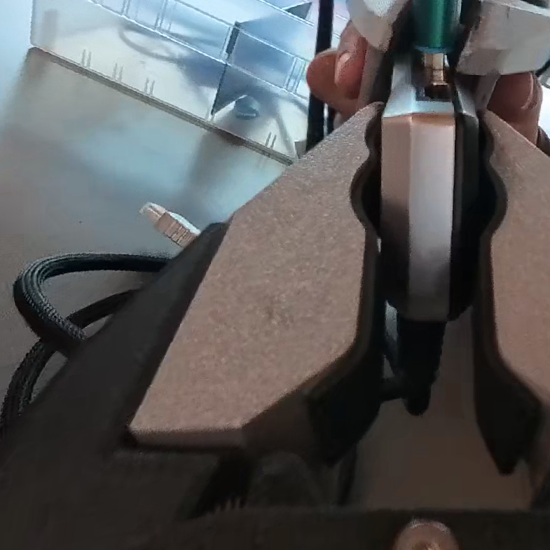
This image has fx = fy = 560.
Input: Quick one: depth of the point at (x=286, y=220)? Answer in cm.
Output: Roughly 9.7 cm.
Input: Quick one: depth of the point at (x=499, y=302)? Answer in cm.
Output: Roughly 7.6 cm.
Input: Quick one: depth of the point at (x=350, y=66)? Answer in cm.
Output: Roughly 19.0 cm.
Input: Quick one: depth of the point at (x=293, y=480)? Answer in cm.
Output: Roughly 6.6 cm.
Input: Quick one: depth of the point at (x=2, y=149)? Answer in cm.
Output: Roughly 33.1 cm.
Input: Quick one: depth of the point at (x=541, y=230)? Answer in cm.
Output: Roughly 8.4 cm.
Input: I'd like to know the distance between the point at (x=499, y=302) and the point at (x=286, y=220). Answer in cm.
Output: About 3.8 cm apart.
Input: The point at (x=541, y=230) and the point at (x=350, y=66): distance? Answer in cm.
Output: That's roughly 12.6 cm.
